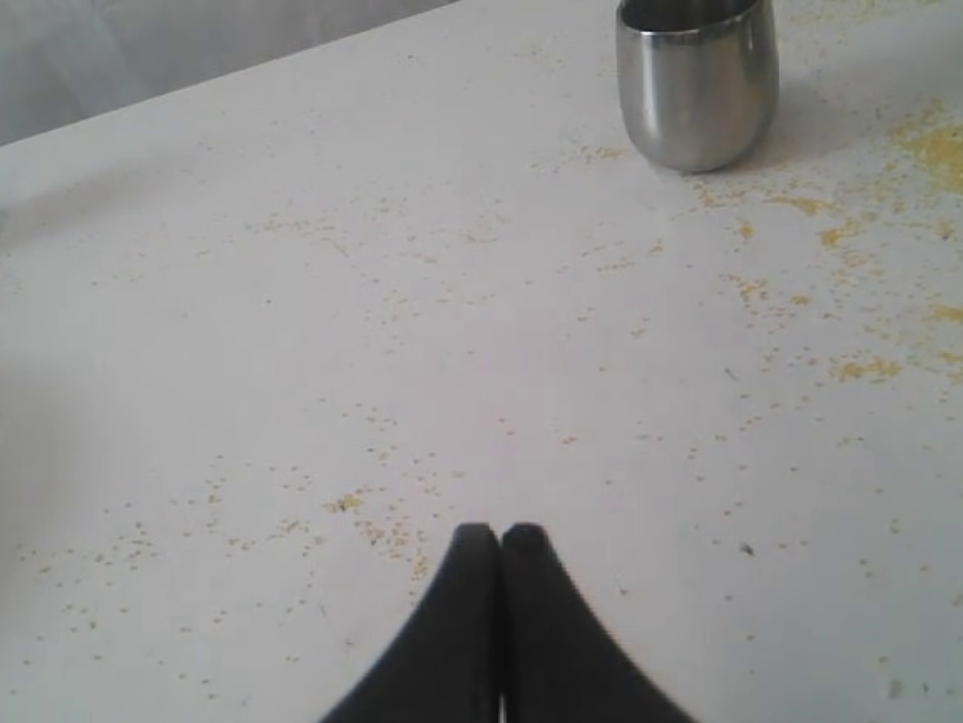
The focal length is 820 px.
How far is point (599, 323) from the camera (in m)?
0.347
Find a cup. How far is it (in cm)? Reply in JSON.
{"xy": [696, 59], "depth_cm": 35.7}
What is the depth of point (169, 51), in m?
0.742
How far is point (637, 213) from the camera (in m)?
0.396
